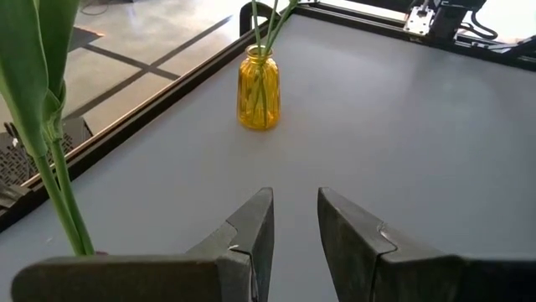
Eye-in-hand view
<question>Which has less clearance from the photo's top edge, the broad green leaf at (x=23, y=65) or the thin green tulip stem at (x=62, y=172)?</question>
<answer>the broad green leaf</answer>
<question>If the centre marker had to be moved to sit on the thin green tulip stem at (x=62, y=172), should the marker go right or left?</question>
<answer>left</answer>
